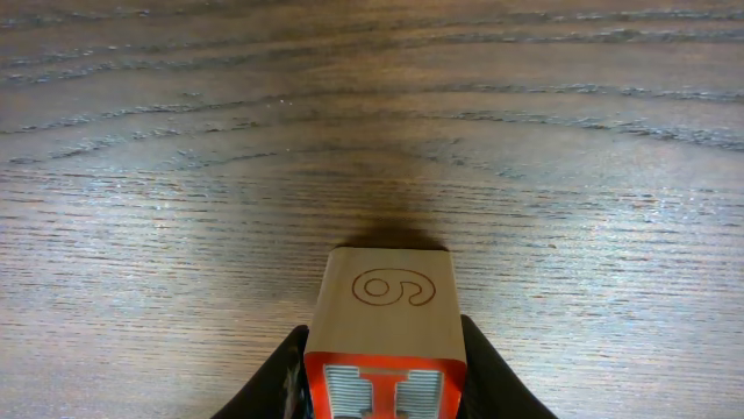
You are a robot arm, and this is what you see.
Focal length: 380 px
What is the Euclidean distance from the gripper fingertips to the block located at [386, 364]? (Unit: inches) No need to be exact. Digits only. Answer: 1
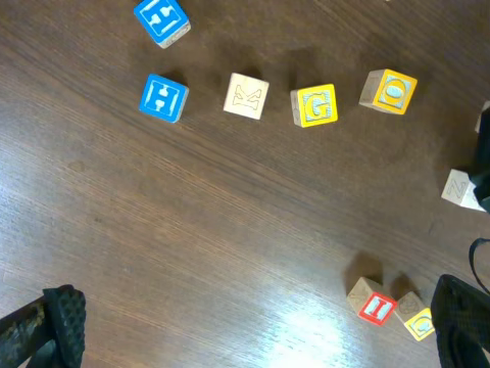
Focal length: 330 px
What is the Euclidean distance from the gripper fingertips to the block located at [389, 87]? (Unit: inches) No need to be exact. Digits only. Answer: 9
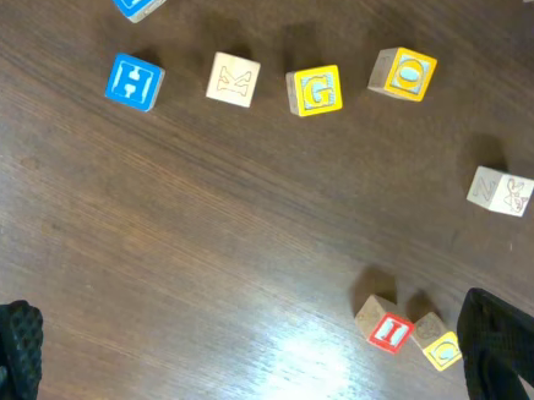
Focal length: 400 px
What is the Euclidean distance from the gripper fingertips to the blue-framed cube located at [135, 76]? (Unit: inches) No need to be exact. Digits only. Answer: 8
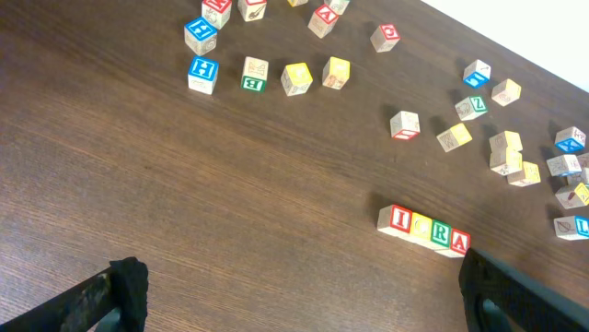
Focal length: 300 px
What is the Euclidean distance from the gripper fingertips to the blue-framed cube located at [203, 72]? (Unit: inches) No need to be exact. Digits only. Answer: 13
